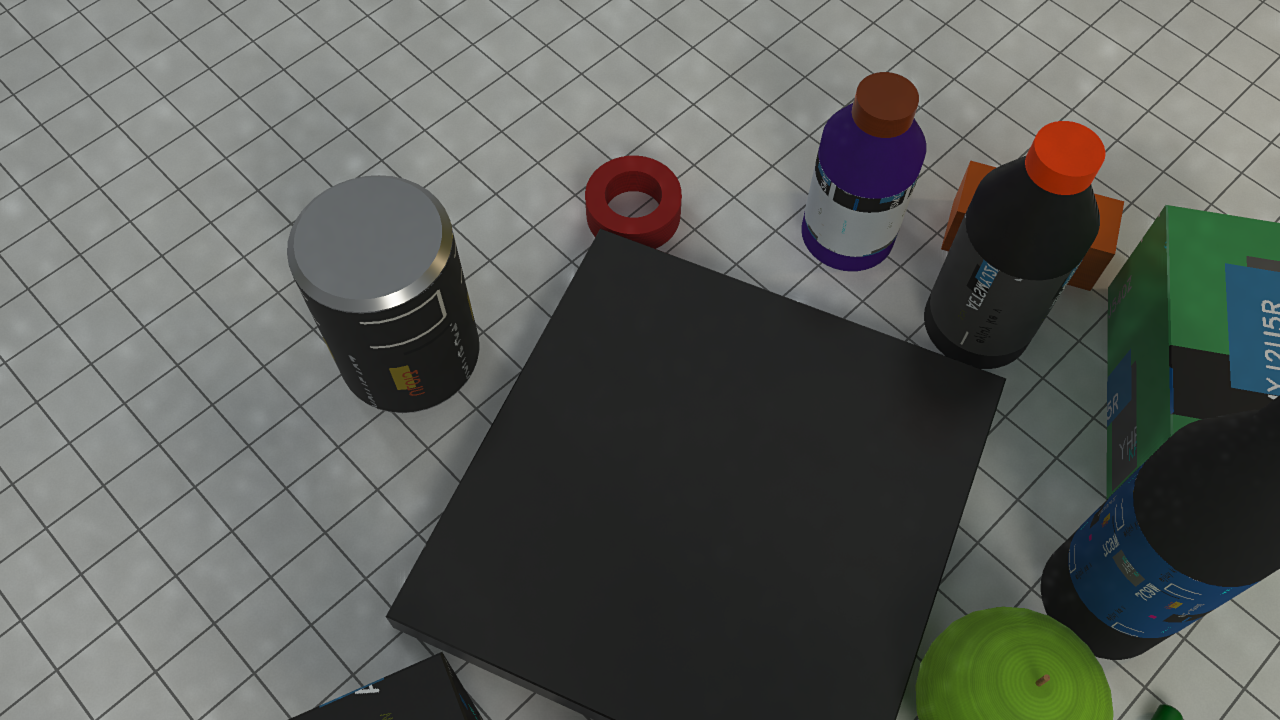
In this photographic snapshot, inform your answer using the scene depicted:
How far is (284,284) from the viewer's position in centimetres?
62.5

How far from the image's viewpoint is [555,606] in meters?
0.520

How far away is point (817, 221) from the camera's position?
24.04 inches

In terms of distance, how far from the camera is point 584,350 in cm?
58.3

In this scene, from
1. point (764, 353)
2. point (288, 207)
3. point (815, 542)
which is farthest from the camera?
point (288, 207)

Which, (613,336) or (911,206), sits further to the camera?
(911,206)

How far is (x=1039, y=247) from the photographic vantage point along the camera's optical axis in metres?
0.508

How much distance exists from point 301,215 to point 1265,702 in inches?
19.41

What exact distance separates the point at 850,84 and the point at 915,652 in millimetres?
352

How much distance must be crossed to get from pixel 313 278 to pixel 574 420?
14.5 centimetres

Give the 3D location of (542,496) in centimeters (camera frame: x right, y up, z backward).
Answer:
(-4.7, -6.5, -54.6)

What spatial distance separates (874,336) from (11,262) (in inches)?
18.66

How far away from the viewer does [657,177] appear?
2.091 ft

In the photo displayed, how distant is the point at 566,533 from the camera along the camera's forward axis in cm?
53.7

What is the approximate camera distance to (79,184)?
65.7cm

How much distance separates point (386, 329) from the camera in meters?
0.510

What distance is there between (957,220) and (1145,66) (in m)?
0.199

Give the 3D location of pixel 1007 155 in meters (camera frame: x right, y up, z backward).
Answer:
(0.216, 0.120, -0.670)

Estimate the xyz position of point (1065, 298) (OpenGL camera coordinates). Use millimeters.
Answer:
(233, 34, -624)

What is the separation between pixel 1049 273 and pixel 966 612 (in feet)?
0.538

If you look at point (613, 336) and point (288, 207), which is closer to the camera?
point (613, 336)

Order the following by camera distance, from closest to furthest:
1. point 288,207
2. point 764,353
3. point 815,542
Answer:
point 815,542
point 764,353
point 288,207
